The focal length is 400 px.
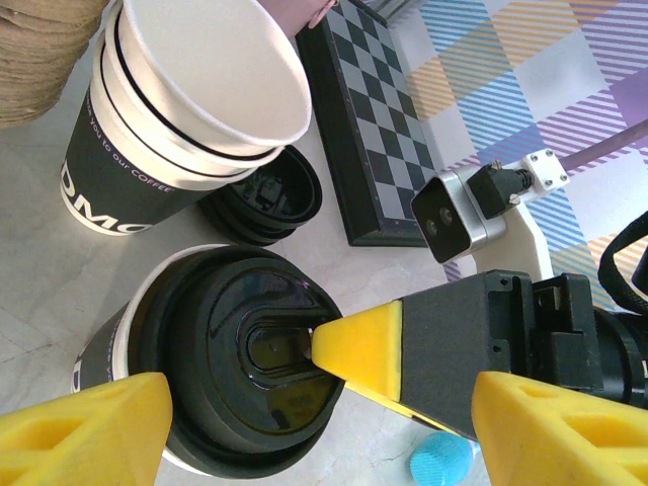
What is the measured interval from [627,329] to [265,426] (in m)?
0.160

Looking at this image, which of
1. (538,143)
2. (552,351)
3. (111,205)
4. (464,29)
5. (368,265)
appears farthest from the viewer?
(464,29)

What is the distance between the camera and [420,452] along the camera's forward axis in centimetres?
36.2

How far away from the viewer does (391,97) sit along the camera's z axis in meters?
0.527

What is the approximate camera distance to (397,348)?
0.451ft

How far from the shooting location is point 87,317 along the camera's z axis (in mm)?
225

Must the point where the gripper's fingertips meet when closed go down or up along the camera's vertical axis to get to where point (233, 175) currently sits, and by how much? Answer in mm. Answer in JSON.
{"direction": "up", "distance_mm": 68}

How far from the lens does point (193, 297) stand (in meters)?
0.141

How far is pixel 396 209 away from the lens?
436mm

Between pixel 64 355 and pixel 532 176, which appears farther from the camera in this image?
pixel 64 355

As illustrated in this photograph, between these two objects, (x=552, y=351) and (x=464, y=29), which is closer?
(x=552, y=351)

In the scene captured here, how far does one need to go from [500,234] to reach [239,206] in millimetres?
162

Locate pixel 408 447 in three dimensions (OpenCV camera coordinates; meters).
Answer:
(0.087, 0.196, 0.382)

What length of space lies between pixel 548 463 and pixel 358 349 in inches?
3.27

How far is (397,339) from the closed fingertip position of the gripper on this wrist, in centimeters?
5.3

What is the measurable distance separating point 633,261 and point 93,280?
0.571 m

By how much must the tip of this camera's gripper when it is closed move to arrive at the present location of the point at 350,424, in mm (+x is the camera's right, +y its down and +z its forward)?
(27, 119, 247)

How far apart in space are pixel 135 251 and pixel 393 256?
30.3 cm

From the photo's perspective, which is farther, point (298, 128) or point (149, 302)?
point (298, 128)

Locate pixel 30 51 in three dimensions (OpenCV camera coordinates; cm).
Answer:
(-11.2, -7.5, 15.3)

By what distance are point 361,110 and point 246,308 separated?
362 mm

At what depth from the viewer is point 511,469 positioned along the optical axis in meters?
0.076

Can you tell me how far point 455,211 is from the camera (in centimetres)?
19.0

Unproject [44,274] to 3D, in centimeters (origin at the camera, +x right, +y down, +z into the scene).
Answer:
(-15.1, 1.7, 21.7)

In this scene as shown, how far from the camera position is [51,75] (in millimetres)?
175

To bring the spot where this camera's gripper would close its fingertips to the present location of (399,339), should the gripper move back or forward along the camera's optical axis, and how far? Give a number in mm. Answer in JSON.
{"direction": "forward", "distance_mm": 46}

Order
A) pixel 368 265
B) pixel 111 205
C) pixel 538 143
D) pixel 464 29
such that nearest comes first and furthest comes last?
pixel 111 205 < pixel 368 265 < pixel 538 143 < pixel 464 29
